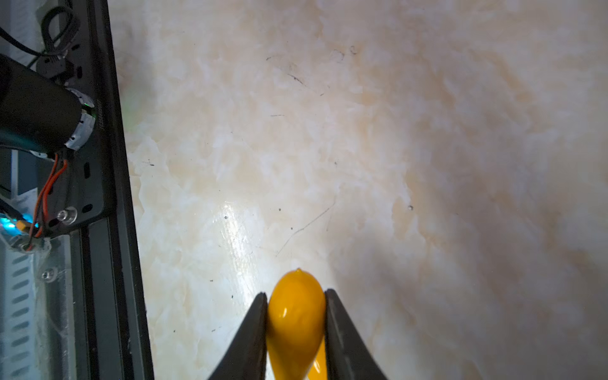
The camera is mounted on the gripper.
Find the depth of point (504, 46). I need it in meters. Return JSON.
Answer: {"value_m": 0.179}
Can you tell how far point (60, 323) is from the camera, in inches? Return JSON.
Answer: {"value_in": 7.1}
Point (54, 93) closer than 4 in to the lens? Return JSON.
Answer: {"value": false}
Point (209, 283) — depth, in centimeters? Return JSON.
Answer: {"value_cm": 17.4}
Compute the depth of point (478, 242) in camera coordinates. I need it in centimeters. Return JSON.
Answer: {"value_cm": 15.2}
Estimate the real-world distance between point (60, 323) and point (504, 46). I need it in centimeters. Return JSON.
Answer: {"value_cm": 43.5}
